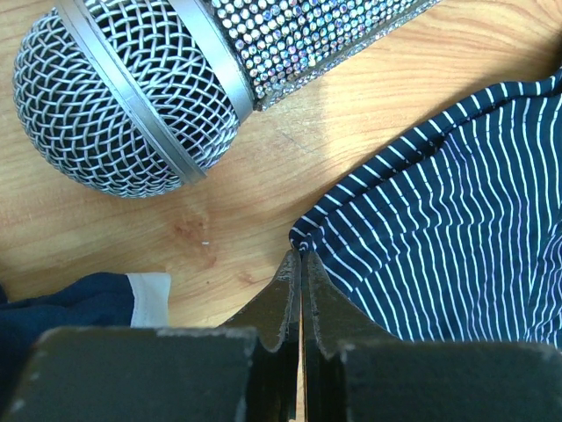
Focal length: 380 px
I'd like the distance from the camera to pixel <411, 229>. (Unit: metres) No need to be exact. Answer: Close to 0.18 metres.
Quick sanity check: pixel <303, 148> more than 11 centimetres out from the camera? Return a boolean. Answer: true
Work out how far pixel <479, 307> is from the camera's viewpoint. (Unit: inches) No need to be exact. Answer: I'd estimate 9 inches.
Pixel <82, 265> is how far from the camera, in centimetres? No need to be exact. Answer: That's 14 centimetres.
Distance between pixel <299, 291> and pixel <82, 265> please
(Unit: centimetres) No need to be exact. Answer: Looks like 9 centimetres.
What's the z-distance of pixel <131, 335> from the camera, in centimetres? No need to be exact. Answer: About 4 centimetres from the camera.
